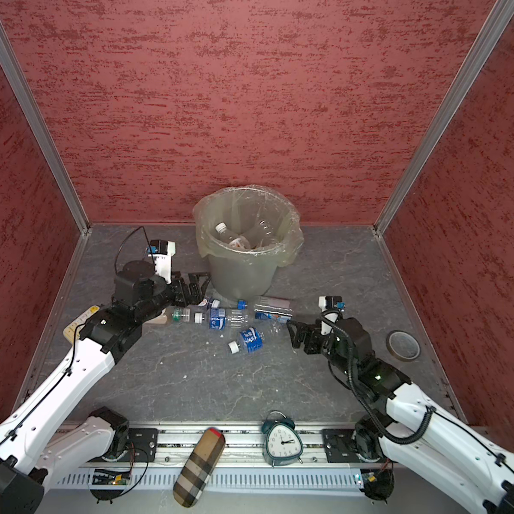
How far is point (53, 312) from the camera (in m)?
1.056
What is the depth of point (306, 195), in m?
1.147
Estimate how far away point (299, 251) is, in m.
0.863
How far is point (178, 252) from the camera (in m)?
1.165
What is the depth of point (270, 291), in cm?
104.7
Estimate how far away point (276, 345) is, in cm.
92.8
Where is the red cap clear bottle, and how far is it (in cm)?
(262, 233), 96.5 cm
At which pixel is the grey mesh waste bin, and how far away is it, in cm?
(245, 234), 103.0 cm
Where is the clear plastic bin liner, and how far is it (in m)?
(246, 218), 1.014 m
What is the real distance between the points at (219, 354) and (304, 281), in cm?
39.7
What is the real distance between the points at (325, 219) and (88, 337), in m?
1.015
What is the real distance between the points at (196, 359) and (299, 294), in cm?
40.1
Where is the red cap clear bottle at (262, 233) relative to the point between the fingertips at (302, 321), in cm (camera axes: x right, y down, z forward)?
-8.9, -24.7, 13.0
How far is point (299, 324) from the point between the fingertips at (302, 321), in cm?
10.2
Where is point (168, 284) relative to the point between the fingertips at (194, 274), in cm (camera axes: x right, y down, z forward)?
-4.6, 1.6, -9.6
